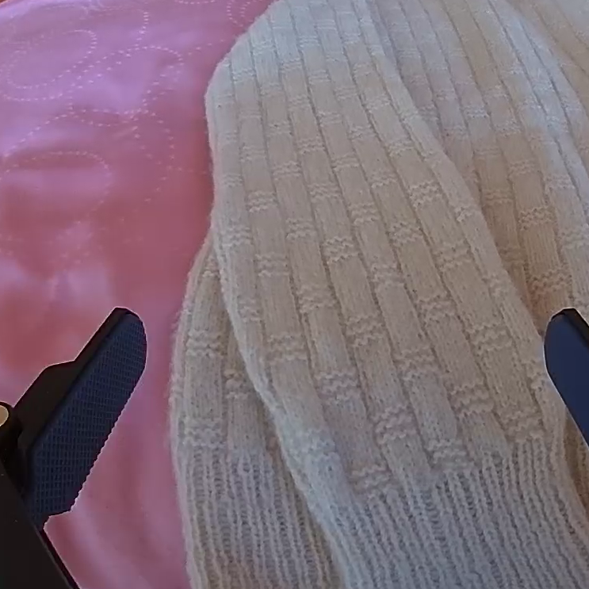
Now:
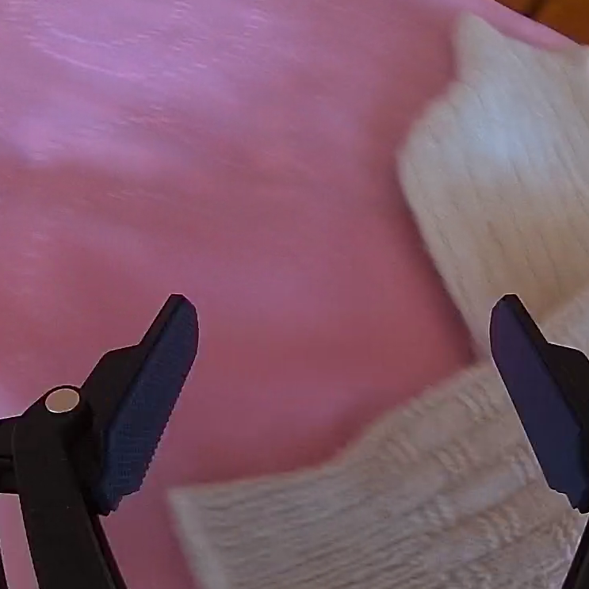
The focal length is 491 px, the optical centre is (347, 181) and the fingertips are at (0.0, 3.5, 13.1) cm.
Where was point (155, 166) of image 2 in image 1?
[62, 138]
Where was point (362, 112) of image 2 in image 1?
[201, 67]
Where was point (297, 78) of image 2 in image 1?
[159, 60]
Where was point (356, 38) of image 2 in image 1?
[215, 18]
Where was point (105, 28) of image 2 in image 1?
[46, 74]
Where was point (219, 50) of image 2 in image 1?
[113, 61]
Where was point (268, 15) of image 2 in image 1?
[151, 27]
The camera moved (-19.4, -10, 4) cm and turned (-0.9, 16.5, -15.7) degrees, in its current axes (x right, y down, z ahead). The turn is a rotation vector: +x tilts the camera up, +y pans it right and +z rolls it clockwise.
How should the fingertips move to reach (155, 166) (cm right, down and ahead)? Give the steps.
Same point in image 1: (62, 138)
Lens distortion: too large to triangulate
Estimated depth ~ 21.1 cm
Right of the camera ~ -8.7 cm
Down from the camera ~ -0.7 cm
From the fingertips = (right, down, depth) - fingertips = (-8.7, -0.7, 21.1) - (0.0, 3.5, 13.1) = (-8.7, -4.2, 8.0) cm
Between the fingers? no
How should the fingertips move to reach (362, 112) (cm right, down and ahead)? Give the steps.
Same point in image 1: (201, 67)
Lens distortion: small
Without the rotation = (201, 67) rotated by (0.9, -16.5, 15.7) degrees = (74, -18)
Parallax in x = 74 - 362 = -288 px
Pixels from centre = 74 - 347 = -273 px
Depth = (focal length * move right - pixels from centre * move ahead) / parallax = (491 * (-19.4) - (-273) * 4) / (-288) = (-9525.4 - (-1092)) / (-288) = -8433.4 / (-288) = 29.3 cm
Right of the camera = (x - centre x) * depth / focal length = (362 - 347) * 29.3 / 491 = 0.9 cm
Down from the camera = (y - centre y) * depth / focal length = (112 - 181) * 29.3 / 491 = -4.1 cm
From the fingertips = (right, down, depth) - fingertips = (0.9, -4.1, 29.3) - (0.0, 3.5, 13.1) = (0.9, -7.6, 16.2) cm
Between the fingers? no
